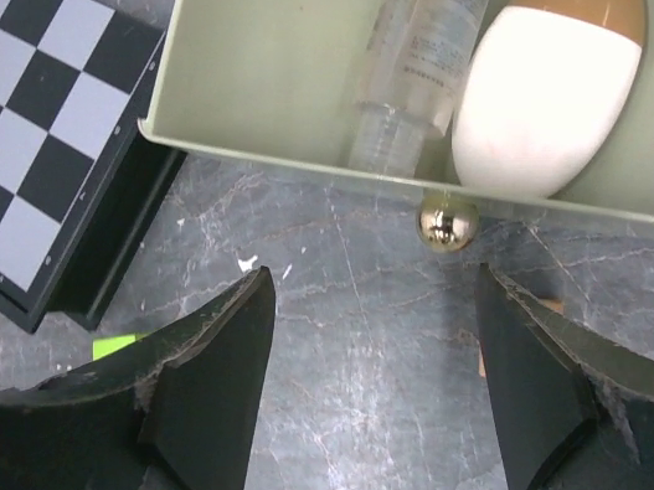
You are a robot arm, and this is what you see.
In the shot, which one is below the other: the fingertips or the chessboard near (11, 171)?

the fingertips

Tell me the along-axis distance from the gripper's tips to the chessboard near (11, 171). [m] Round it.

0.11

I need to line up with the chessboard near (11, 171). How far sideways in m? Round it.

0.19 left

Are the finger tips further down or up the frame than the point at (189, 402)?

up

